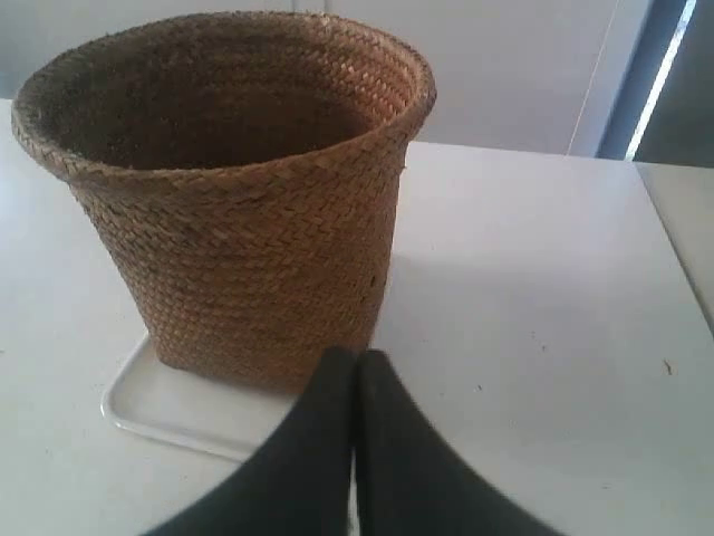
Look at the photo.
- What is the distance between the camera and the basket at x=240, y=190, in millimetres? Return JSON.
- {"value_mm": 273}
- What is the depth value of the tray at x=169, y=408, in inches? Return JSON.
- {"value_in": 17.7}
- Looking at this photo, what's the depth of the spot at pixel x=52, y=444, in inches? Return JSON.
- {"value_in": 16.7}
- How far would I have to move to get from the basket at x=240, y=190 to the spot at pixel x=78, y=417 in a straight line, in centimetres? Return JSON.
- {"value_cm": 28.6}
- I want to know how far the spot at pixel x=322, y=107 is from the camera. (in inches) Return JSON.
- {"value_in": 19.4}
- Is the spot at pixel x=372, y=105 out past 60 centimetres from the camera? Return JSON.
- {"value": false}
